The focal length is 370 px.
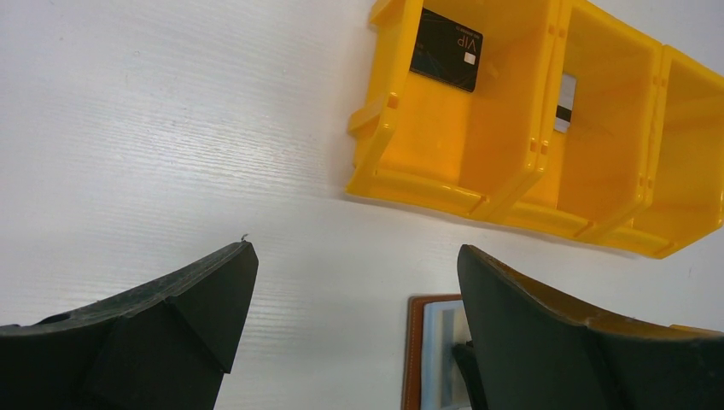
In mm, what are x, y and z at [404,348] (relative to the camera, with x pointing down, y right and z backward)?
(118, 32, -315)

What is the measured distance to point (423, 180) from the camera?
269 mm

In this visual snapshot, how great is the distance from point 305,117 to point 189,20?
0.100 metres

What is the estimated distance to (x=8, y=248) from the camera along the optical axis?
217mm

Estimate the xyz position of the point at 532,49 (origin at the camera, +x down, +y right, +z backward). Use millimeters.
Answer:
(-119, 124, -276)

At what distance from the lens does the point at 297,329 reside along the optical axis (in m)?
0.282

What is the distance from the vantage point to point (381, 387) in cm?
30.8

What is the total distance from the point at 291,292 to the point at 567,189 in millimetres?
284

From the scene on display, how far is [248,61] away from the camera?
10.44 inches

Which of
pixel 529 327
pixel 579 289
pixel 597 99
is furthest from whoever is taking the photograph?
pixel 579 289

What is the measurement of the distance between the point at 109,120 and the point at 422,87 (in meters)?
0.230

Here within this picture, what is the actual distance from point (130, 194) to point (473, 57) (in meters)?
0.291

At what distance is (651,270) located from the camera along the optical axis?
0.434 m

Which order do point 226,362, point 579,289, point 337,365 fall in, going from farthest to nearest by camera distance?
point 579,289 → point 337,365 → point 226,362

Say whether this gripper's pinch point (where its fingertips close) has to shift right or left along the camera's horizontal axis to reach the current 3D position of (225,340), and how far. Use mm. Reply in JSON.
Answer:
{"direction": "left", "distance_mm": 41}

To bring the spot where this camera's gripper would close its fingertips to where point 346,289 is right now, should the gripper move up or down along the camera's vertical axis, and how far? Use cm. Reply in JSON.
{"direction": "down", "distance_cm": 4.7}

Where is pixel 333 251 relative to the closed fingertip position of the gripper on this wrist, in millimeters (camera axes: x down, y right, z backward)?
(17, -22, -141)

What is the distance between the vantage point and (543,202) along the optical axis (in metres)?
0.367

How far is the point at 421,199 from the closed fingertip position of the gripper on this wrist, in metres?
0.141

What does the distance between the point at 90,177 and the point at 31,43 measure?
84 mm

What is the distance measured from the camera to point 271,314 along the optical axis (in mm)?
274

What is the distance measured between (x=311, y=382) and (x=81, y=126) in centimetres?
23.7

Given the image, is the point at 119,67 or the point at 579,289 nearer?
the point at 119,67

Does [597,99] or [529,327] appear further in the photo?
[597,99]

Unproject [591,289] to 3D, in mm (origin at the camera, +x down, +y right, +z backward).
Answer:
(86, 242, -397)

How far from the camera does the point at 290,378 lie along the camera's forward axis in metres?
0.280

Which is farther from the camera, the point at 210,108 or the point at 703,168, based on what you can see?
the point at 703,168
